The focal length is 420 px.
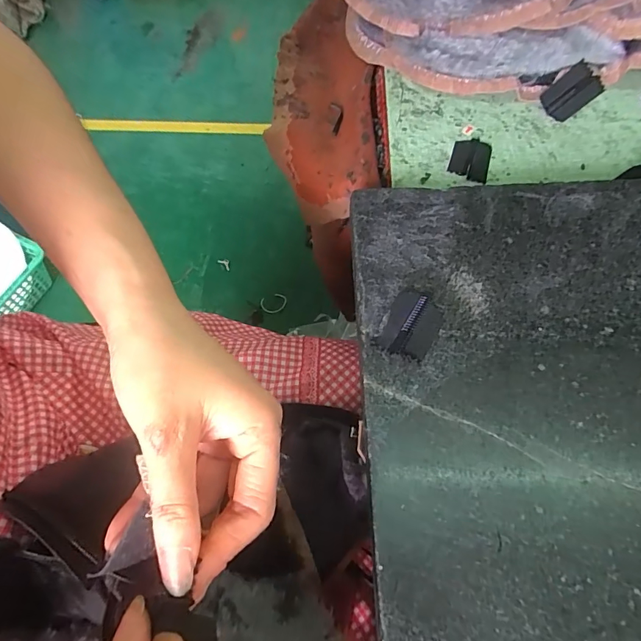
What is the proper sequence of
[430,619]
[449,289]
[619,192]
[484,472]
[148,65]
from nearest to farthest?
[430,619] → [484,472] → [449,289] → [619,192] → [148,65]

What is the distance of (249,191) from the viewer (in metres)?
1.264

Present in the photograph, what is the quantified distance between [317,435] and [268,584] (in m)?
0.104

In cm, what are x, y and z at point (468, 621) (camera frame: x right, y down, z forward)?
(6.0, 12.2, 17.1)

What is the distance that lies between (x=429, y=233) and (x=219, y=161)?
47.74 inches

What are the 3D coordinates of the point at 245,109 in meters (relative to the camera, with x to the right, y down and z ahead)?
(-0.255, -0.715, 1.427)

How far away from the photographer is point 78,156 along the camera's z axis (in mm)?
229

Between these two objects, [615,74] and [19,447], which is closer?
[19,447]

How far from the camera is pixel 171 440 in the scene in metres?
0.172

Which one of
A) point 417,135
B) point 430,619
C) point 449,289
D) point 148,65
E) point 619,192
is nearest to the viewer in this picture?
point 430,619

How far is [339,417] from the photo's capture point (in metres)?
0.303

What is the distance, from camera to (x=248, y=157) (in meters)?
1.305

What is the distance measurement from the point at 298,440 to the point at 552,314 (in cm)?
18.8

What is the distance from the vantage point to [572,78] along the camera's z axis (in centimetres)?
32.4

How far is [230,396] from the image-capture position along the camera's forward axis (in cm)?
18.8

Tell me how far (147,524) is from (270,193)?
116.6 cm

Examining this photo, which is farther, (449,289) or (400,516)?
(449,289)

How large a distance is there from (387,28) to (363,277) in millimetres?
238

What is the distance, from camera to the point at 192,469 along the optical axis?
175 mm

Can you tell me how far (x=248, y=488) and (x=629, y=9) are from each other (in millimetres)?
424

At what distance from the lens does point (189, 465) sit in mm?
174

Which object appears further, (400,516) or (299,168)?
(299,168)

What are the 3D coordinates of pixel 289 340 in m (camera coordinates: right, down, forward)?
(-0.026, 0.017, 0.357)
